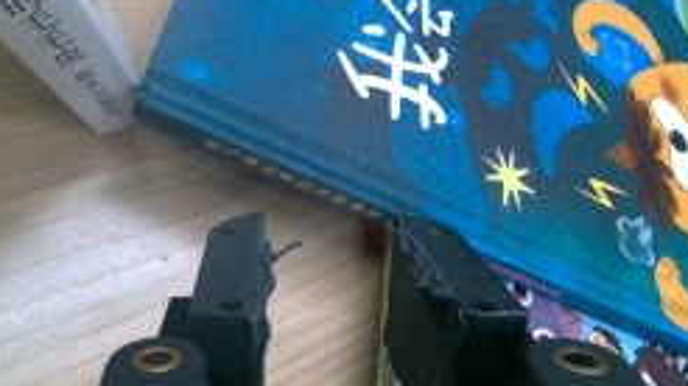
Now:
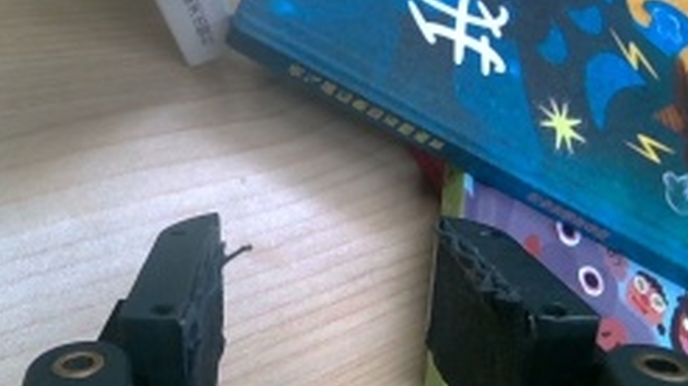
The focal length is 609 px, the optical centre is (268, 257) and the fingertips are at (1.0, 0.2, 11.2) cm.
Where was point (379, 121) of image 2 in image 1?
[309, 191]
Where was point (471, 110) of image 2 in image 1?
[410, 171]
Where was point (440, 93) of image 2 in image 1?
[376, 155]
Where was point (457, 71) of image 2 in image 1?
[393, 127]
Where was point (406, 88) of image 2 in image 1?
[338, 153]
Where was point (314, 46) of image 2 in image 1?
[233, 115]
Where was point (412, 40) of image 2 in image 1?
[343, 97]
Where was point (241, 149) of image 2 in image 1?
[165, 224]
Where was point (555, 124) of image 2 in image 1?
[501, 177]
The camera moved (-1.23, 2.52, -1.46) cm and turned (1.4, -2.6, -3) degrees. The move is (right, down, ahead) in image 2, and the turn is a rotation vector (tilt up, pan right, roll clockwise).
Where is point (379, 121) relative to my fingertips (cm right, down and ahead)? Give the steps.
Match in image 1: (309, 191)
Lens distortion: small
Corrected for the turn = (309, 191) rotated by (-1.4, 2.6, 3) degrees = (340, 209)
Shift in y = 209 - 121 = 88 px
Pixels from centre = 209 - 257 = -48 px
Depth = (focal length · move down - pixels from centre · move ahead) / shift = (609 · 2.52 - (-48) · (-1.46)) / 88 = (1534.68 - 70.08) / 88 = 1464.6 / 88 = 16.6 cm
Right of the camera = (x - centre x) · depth / focal length = (379 - 268) · 16.6 / 609 = 3.0 cm
Down from the camera = (y - centre y) · depth / focal length = (121 - 257) · 16.6 / 609 = -3.7 cm
Offset = (right, down, depth) - fingertips = (3.0, -3.7, 16.6) - (1.0, 0.2, 11.2) = (2.0, -3.9, 5.4) cm
Between the fingers? no
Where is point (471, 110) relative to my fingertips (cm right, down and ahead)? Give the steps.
Match in image 1: (410, 171)
Lens distortion: small
Corrected for the turn = (410, 171) rotated by (-1.4, 2.6, 3) degrees = (443, 194)
Shift in y = 194 - 110 = 84 px
Pixels from centre = 194 - 257 = -63 px
Depth = (focal length · move down - pixels from centre · move ahead) / shift = (609 · 2.52 - (-63) · (-1.46)) / 84 = (1534.68 - 91.98) / 84 = 1442.7 / 84 = 17.2 cm
Right of the camera = (x - centre x) · depth / focal length = (471 - 268) · 17.2 / 609 = 5.7 cm
Down from the camera = (y - centre y) · depth / focal length = (110 - 257) · 17.2 / 609 = -4.2 cm
Offset = (right, down, depth) - fingertips = (5.7, -4.2, 17.2) - (1.0, 0.2, 11.2) = (4.7, -4.4, 6.0) cm
Between the fingers? no
